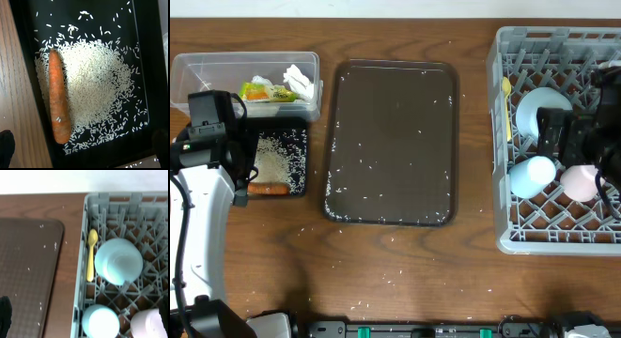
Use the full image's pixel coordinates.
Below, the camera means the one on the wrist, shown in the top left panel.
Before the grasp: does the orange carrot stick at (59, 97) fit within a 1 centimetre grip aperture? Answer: Nope
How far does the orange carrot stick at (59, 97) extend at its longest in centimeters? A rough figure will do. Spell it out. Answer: Thirteen centimetres
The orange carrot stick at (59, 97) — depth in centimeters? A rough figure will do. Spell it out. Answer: Twenty centimetres
